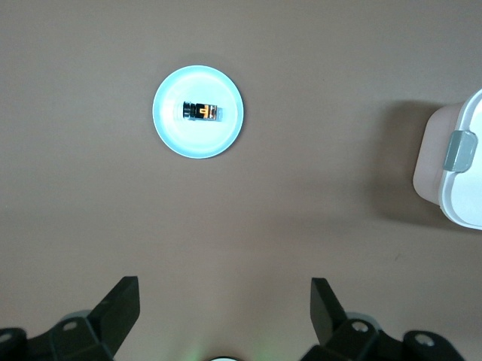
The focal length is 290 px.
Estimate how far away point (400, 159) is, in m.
0.614
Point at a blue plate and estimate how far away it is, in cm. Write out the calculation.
Location: (198, 139)
Opposite edges: (198, 65), (198, 158)
Size in pixels = 158 - 65 = 93 px
Actual size ≈ 18.5 cm
Distance from the camera = focal length * actual size / size in pixels = 290 * 18.5 / 93 = 57.7 cm
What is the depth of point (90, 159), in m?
0.630
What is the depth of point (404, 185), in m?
0.622
